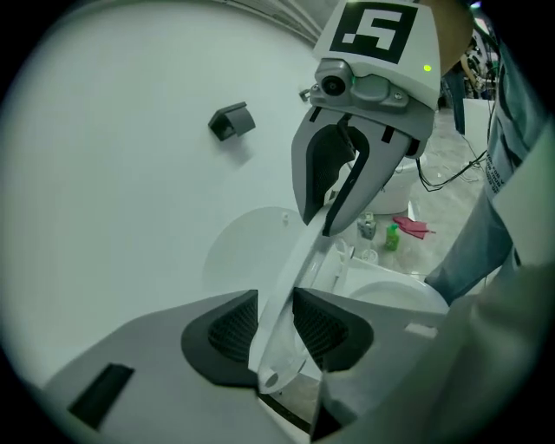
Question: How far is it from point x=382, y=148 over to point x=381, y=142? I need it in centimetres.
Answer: 0.5 centimetres

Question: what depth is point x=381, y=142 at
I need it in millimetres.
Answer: 74 millimetres

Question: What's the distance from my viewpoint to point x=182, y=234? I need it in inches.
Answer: 16.0 inches

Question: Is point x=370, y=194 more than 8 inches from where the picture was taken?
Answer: no

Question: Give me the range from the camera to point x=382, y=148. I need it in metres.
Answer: 0.074 metres

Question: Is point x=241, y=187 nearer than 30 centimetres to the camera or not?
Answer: no

